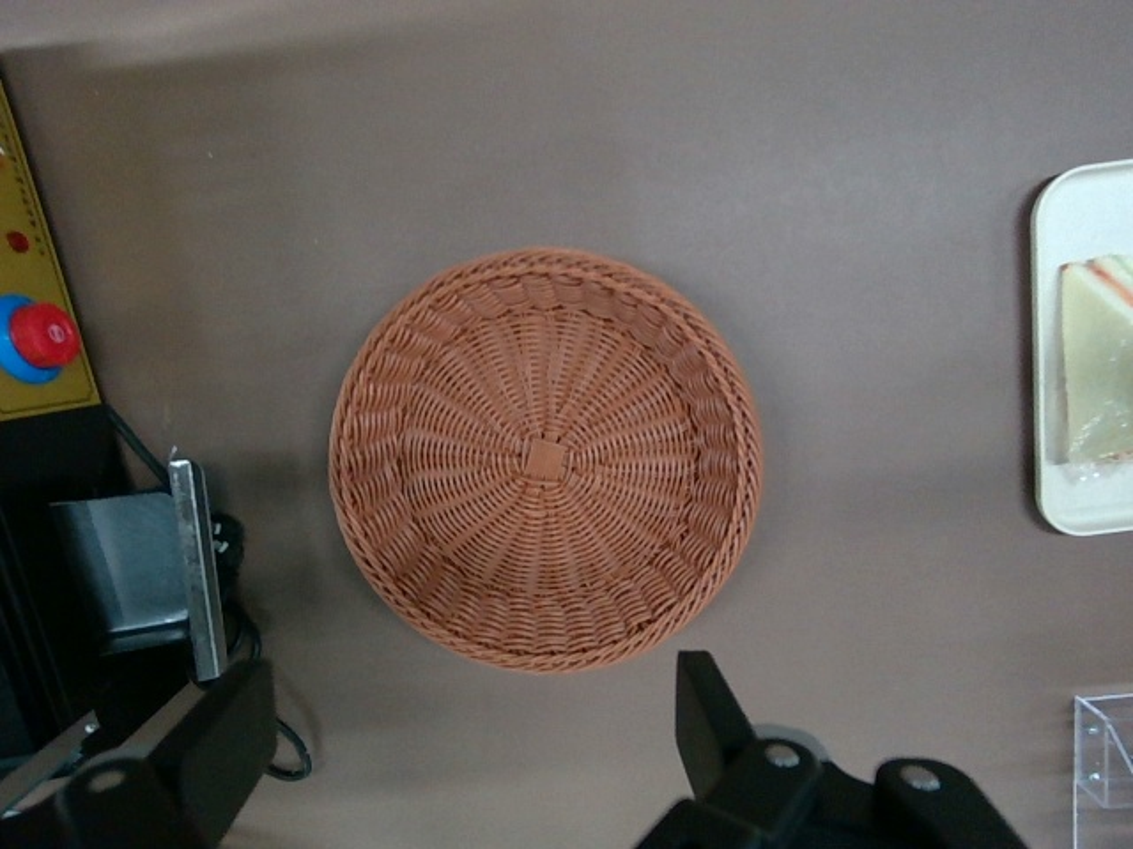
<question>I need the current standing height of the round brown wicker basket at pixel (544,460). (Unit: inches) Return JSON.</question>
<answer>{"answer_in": 2.4}</answer>
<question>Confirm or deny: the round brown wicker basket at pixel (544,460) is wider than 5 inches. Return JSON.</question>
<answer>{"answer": true}</answer>
